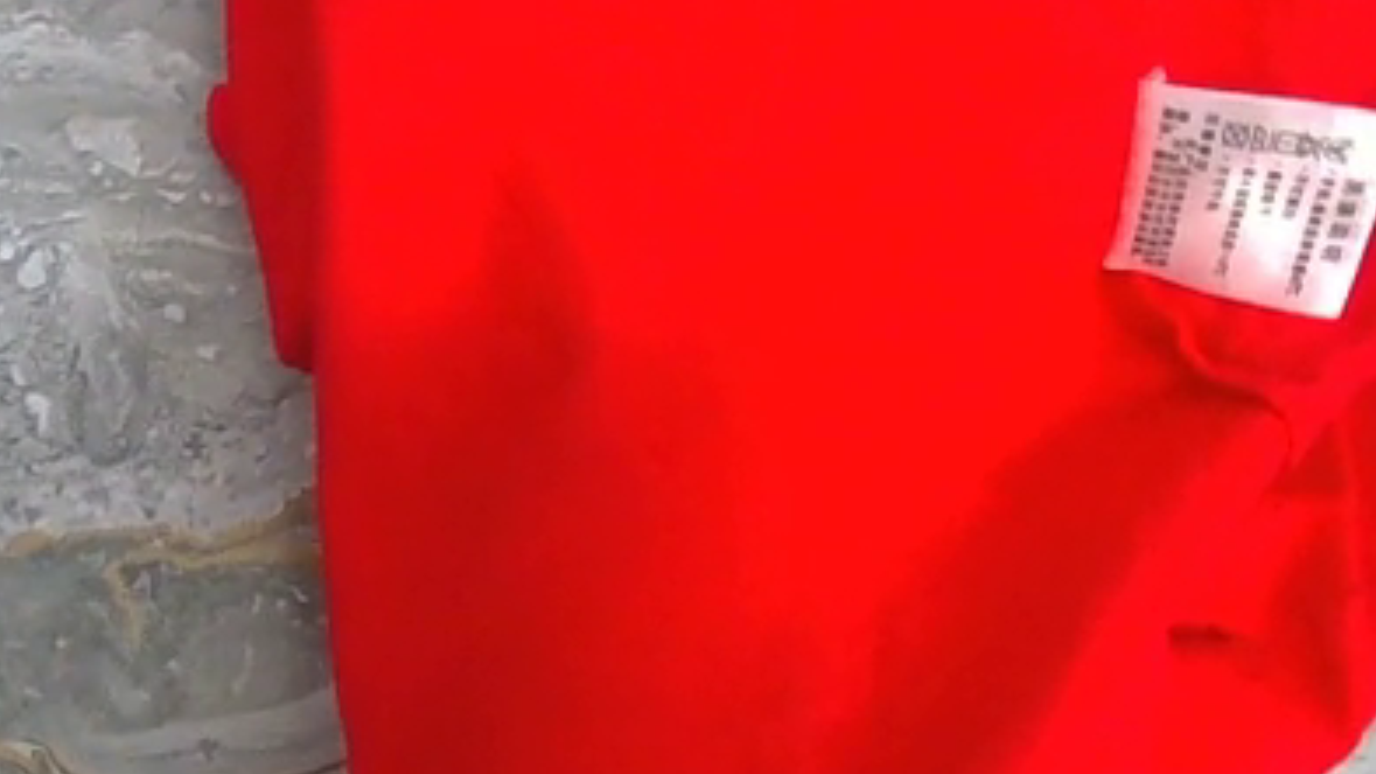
* **required jaw opening for the white care label:** 3.3 centimetres
* **the white care label depth:** 19.0 centimetres
